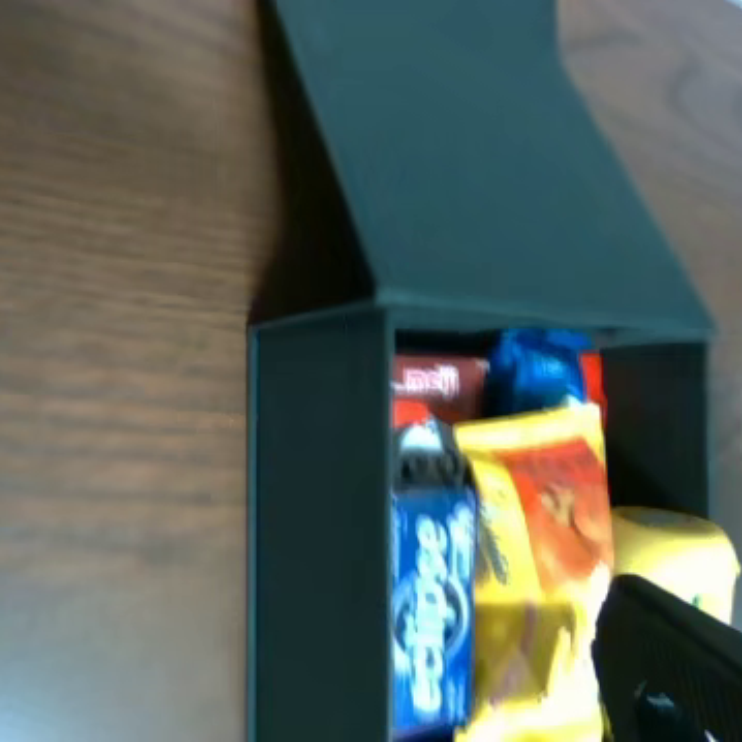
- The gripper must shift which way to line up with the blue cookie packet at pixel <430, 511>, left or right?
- right
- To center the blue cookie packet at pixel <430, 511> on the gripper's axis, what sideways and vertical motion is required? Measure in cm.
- 4.7 cm to the right / 6.1 cm down
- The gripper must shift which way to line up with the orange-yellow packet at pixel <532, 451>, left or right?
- right
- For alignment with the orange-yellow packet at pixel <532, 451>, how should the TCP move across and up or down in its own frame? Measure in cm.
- 8.6 cm to the right / 5.4 cm down
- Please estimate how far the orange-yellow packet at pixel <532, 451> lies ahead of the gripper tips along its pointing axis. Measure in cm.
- about 12.4 cm
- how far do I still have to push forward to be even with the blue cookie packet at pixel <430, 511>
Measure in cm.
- about 10.0 cm
